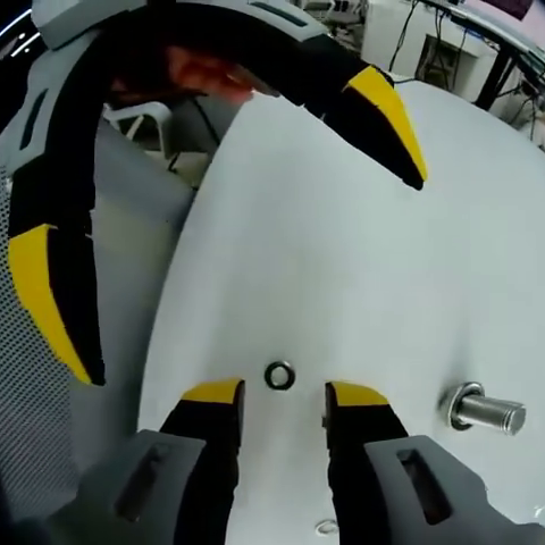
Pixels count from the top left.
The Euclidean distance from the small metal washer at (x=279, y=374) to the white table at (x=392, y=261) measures 10.7 centimeters.
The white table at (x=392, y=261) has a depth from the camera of 15.4 centimeters.
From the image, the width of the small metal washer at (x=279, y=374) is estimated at 1.9 centimeters.
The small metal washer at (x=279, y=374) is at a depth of 14.2 centimeters.
